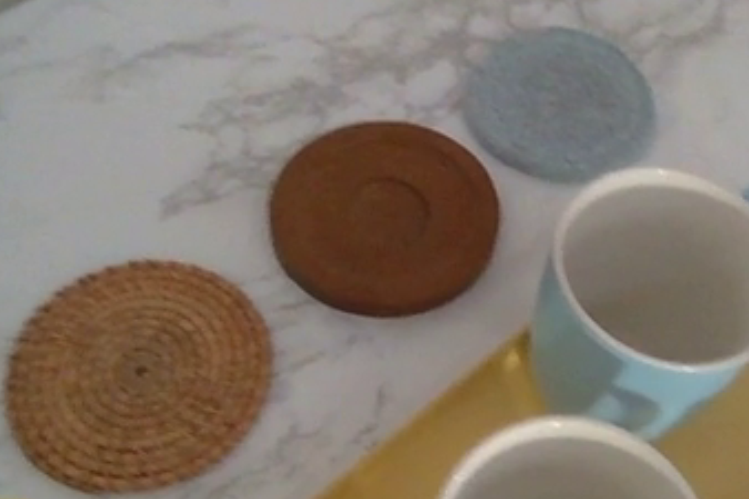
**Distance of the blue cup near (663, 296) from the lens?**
35.9cm

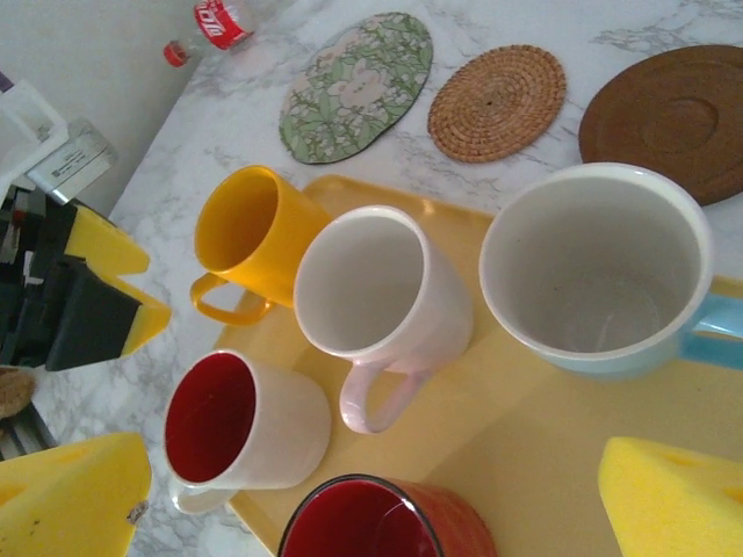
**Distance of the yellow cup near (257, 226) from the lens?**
35.2cm

